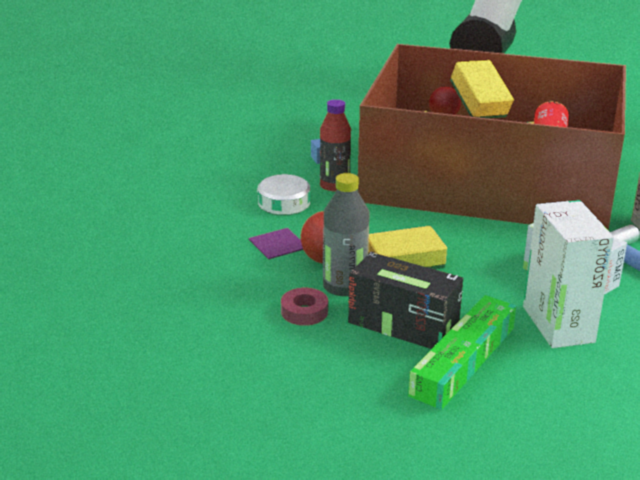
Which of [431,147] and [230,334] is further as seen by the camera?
[431,147]

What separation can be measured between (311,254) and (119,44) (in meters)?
1.070

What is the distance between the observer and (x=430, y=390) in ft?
3.947

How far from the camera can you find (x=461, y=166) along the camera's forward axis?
1582mm

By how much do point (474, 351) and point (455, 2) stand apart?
1.568 metres

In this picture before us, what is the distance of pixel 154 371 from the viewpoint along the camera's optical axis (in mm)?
1269

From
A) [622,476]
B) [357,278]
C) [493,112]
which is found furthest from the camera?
[493,112]

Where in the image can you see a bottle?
(334,145)

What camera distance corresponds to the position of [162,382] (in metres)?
1.250

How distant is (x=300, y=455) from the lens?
1138mm

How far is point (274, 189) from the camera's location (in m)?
1.623

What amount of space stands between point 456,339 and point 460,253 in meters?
0.279

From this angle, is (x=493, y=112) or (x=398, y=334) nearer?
(x=398, y=334)

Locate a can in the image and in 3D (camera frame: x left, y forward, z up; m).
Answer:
[284,195], at (0.056, 1.605, 0.071)

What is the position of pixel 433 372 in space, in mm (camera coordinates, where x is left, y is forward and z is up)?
(-135, 1208, -158)

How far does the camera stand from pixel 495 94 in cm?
166.9

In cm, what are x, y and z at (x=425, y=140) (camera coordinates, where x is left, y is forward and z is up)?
(-16.4, 157.7, 15.5)

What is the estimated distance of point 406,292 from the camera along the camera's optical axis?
129.0 centimetres

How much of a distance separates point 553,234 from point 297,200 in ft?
1.553
